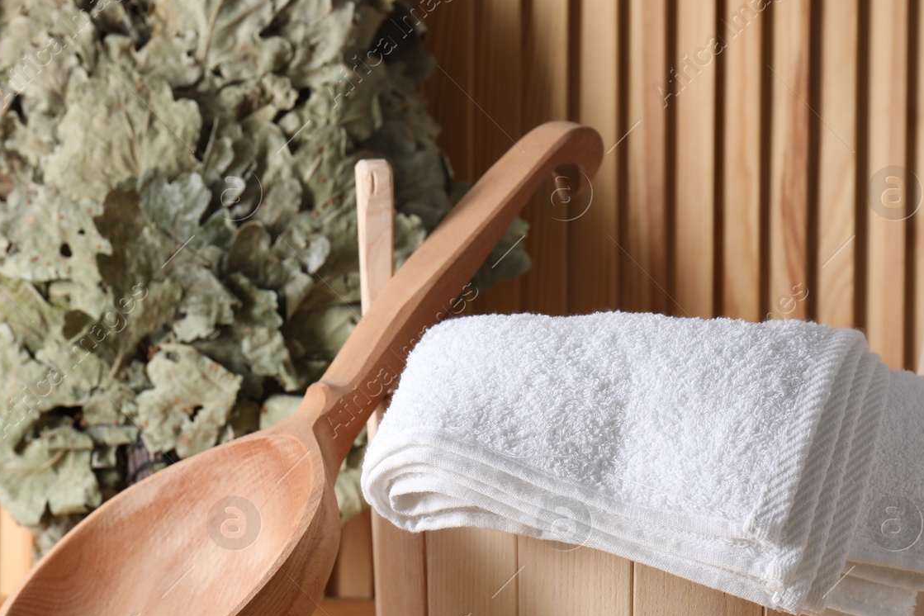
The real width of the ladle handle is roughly 33 mm.
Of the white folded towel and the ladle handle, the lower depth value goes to the white folded towel.
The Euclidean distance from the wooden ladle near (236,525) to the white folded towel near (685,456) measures 218 mm.
